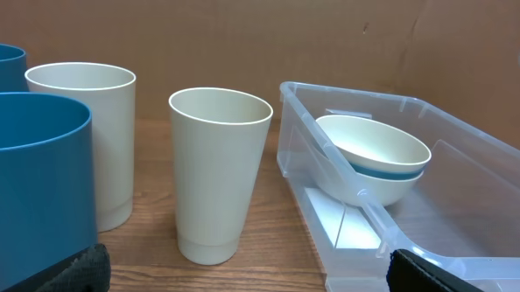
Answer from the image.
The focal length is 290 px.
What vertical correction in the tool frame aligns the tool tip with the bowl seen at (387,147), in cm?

12.0 centimeters down

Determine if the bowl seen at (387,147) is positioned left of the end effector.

no

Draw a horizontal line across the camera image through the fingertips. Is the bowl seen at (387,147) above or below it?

above

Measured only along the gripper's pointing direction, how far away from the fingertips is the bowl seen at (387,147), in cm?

approx. 36.3 centimeters

